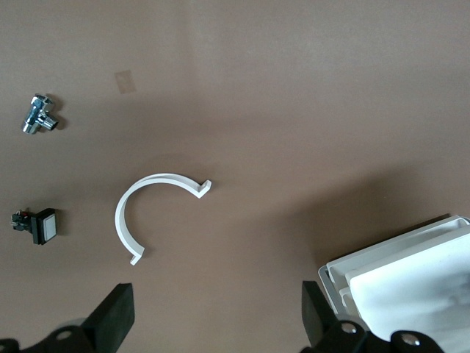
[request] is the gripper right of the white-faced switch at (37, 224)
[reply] Yes.
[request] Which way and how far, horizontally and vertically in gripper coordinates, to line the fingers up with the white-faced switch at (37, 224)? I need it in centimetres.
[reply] Shift 30.2 cm to the left and 3.2 cm down.
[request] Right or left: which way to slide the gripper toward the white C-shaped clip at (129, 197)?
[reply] Left, I think.
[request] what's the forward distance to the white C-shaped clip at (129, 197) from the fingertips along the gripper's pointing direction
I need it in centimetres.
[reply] Around 30.2 cm to go.
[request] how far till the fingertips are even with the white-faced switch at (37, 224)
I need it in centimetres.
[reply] 27.2 cm from the fingertips.
